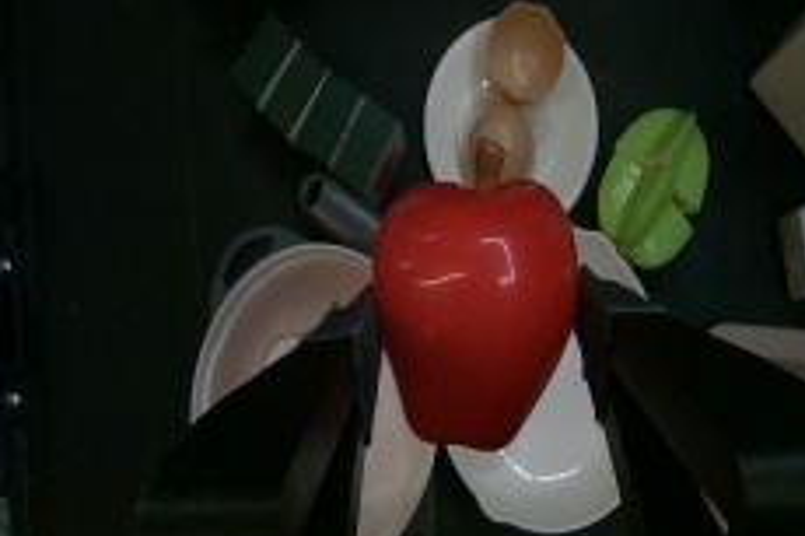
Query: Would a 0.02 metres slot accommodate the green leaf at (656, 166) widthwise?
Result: No
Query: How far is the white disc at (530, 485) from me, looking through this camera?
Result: 0.284 metres
